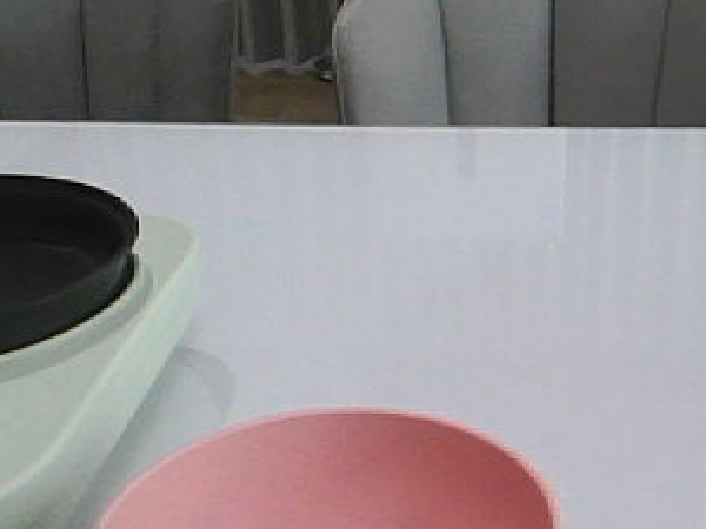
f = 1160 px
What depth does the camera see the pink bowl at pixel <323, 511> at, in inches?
15.3 in

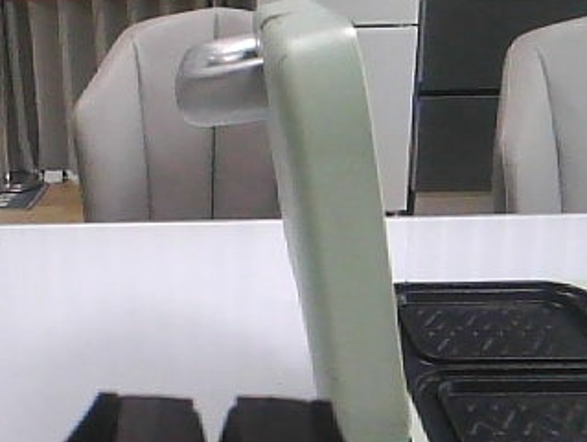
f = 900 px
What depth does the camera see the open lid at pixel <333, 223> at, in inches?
12.6 in

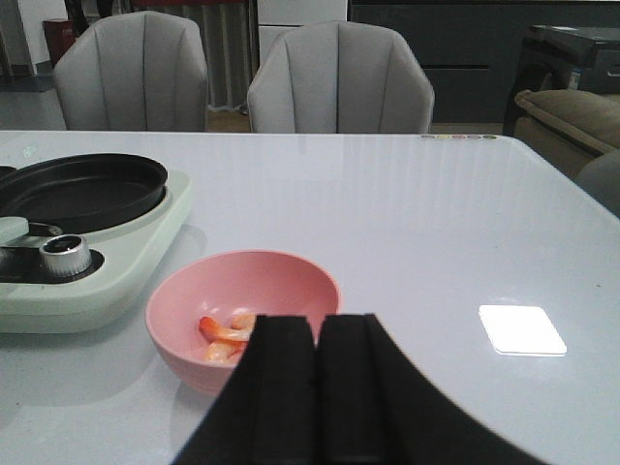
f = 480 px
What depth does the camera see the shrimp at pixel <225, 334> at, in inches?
14.0 in

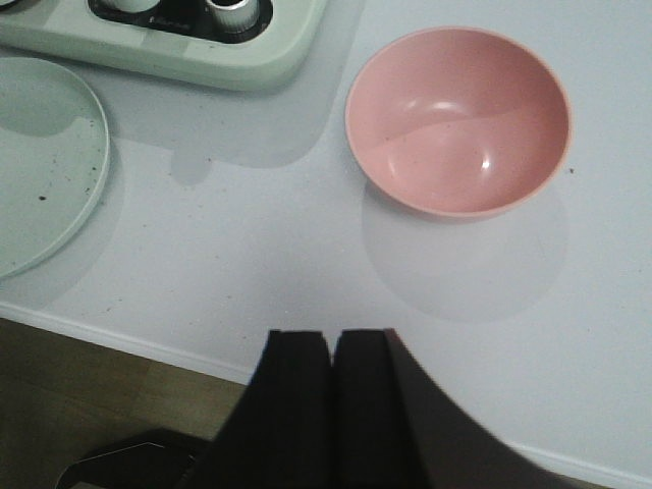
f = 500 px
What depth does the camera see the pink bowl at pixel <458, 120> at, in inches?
14.1 in

